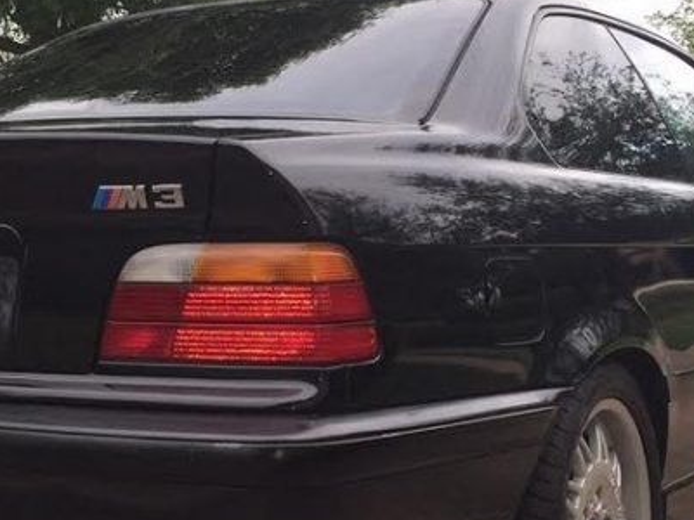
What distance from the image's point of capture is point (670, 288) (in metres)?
3.16

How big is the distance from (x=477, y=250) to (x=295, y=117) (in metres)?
0.46

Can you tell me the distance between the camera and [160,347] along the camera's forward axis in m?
2.19

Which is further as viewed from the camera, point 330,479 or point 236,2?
point 236,2

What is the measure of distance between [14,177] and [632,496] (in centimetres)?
158

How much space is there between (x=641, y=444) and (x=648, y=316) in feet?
0.96

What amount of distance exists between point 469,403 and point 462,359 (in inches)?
3.0

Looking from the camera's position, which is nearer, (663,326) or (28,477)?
(28,477)

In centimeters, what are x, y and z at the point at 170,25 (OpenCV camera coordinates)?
(-45, -60, 344)

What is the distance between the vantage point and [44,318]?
227 centimetres

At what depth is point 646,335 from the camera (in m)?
2.99

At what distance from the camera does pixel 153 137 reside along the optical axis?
2.23 metres

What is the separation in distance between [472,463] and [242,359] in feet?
1.57

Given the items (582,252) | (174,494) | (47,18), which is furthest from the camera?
(47,18)

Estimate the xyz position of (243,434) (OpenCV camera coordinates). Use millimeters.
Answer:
(-160, 270, 2082)

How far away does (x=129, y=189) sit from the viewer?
2.22m

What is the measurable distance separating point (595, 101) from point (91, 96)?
121 cm

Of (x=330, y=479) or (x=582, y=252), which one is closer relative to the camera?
(x=330, y=479)

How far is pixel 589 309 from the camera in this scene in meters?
2.75

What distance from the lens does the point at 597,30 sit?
3553 mm

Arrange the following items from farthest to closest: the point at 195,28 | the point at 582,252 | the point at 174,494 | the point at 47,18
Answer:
the point at 47,18
the point at 195,28
the point at 582,252
the point at 174,494

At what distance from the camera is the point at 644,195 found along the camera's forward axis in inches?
125

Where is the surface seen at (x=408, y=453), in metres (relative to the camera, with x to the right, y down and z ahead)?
(0.10, 0.32, 2.23)
